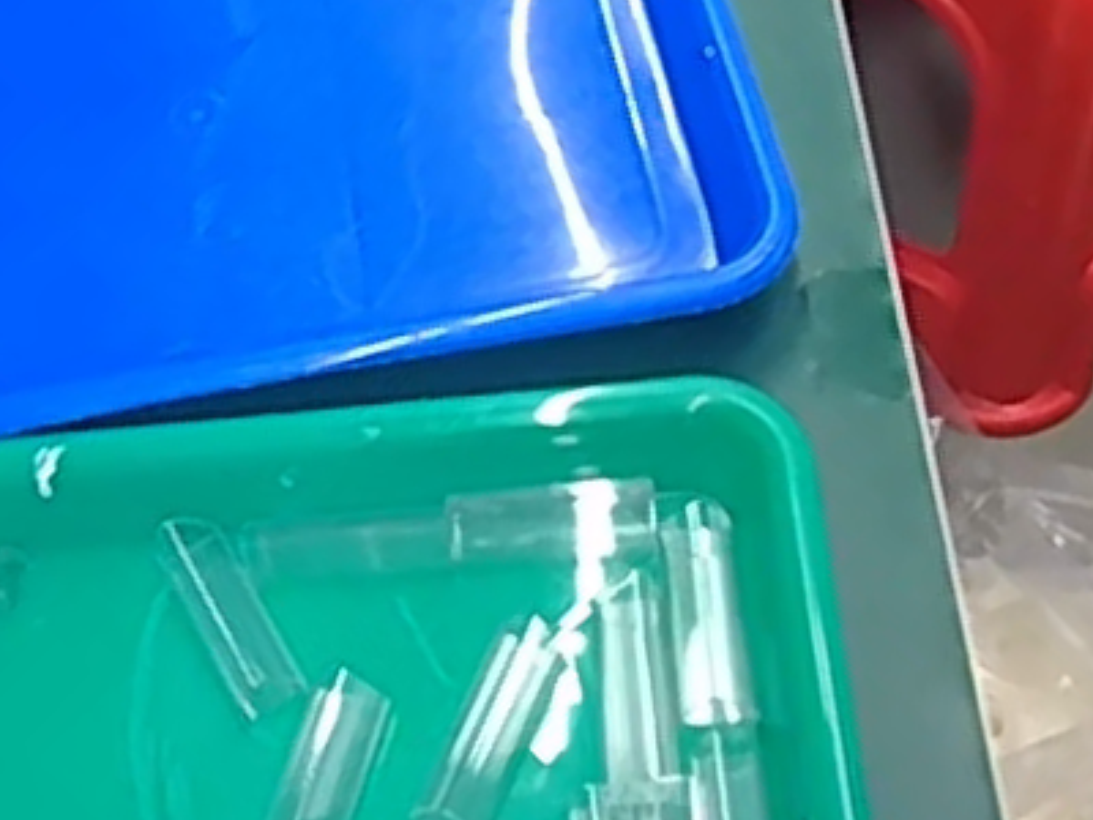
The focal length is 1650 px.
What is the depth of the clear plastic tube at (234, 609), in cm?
42.8
